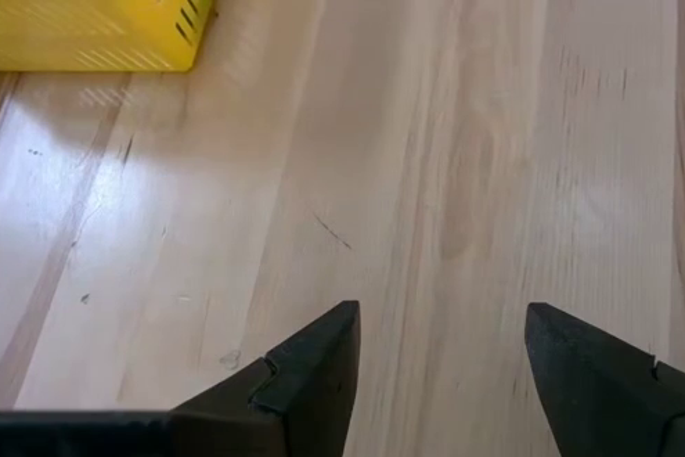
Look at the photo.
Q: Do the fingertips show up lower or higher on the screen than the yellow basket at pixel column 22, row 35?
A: The fingertips are lower in the image.
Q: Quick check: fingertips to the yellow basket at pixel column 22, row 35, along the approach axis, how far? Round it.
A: 10 cm or so.
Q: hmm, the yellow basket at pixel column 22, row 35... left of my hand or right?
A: Should be left.
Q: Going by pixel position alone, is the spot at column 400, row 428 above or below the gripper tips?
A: The spot at column 400, row 428 appears below the gripper tips in the picture.
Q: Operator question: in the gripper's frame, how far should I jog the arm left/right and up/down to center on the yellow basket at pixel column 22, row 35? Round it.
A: You'd move 16 cm left and 8 cm up.
